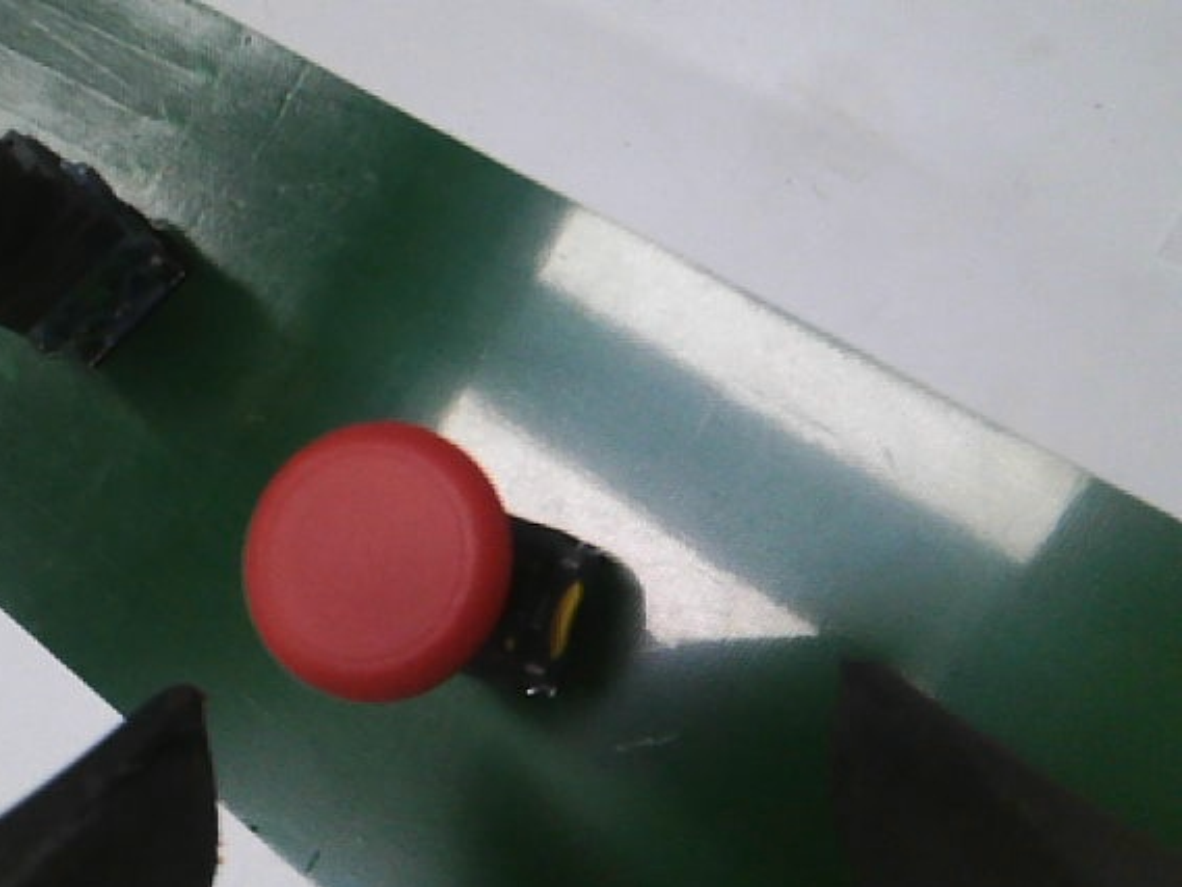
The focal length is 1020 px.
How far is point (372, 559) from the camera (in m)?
0.130
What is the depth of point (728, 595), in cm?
18.9
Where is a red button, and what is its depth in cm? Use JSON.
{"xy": [381, 539], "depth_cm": 13.0}
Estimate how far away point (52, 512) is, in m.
0.227
